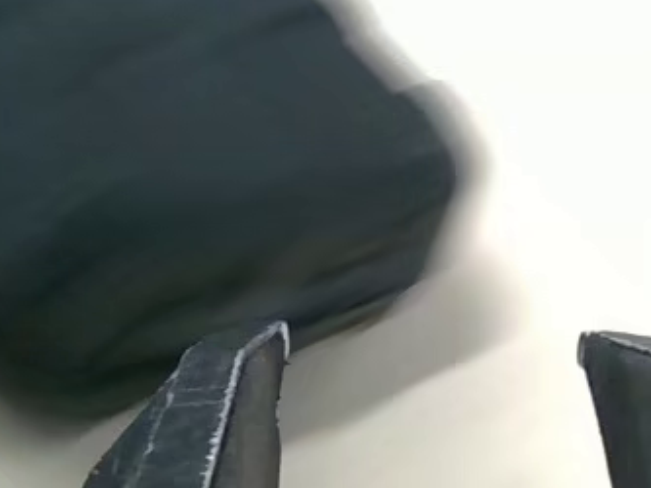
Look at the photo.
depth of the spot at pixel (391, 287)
I'd estimate 22.5 centimetres.
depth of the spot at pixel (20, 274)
I'd estimate 17.6 centimetres.
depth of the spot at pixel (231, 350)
I'd estimate 8.5 centimetres.
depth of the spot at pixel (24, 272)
I'd estimate 17.7 centimetres.
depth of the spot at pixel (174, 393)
I'd estimate 7.6 centimetres.
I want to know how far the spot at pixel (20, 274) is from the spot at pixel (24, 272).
Straight line: 0.1 centimetres.
